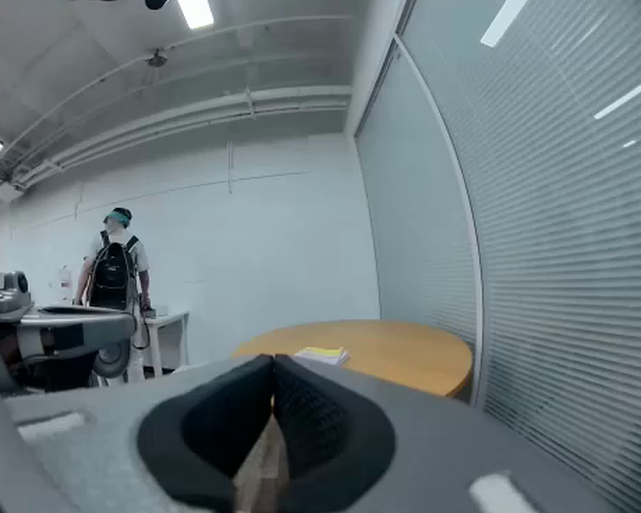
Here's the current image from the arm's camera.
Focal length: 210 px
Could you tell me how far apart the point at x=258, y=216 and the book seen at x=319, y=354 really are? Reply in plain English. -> That's roughly 1.73 meters.
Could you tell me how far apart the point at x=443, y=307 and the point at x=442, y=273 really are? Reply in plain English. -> That's roughly 0.18 meters.
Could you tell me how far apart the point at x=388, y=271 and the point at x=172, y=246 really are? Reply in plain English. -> That's roughly 2.26 meters.
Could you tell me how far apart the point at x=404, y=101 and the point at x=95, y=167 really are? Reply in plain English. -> That's roughly 4.09 meters.
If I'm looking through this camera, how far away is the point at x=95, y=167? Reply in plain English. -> Roughly 1.93 meters from the viewpoint.
